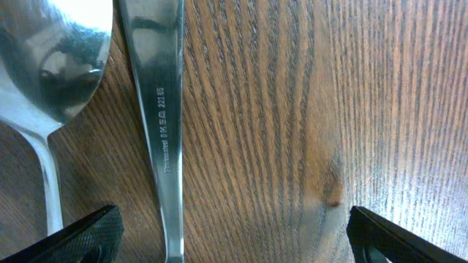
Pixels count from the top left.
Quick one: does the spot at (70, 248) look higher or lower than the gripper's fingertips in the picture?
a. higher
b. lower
b
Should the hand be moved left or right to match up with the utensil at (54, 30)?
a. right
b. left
b
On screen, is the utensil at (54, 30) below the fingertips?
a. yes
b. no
b
